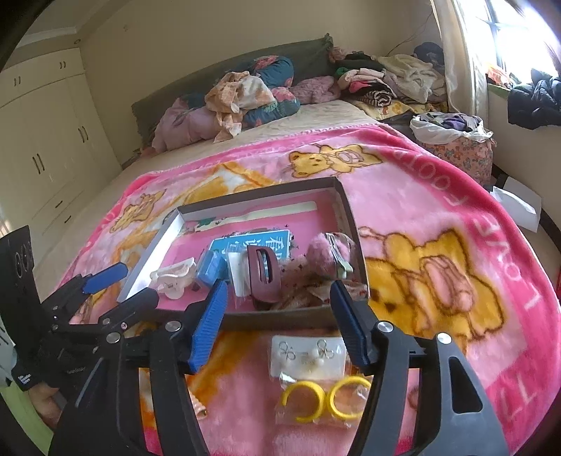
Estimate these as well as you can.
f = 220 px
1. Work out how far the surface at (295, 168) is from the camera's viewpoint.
The surface at (295, 168) sits about 47.6 cm away.
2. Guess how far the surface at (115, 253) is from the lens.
I'd estimate 39.2 cm.
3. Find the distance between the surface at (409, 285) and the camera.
Estimated at 18.8 cm.
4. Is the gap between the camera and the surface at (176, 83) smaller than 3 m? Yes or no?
Yes
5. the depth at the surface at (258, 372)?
It's roughly 16.6 cm from the lens.
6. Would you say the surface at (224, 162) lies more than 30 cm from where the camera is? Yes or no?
Yes
